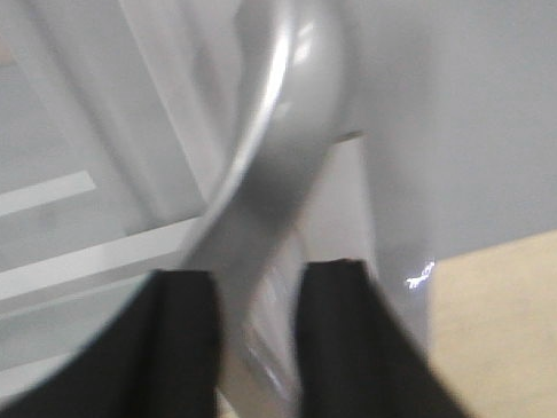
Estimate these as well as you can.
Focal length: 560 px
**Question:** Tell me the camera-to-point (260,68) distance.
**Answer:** approx. 14.5 centimeters

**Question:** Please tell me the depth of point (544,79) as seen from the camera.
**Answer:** approx. 166.4 centimeters

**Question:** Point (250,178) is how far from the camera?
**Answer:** approx. 13.7 centimeters

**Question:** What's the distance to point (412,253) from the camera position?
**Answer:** approx. 32.7 centimeters

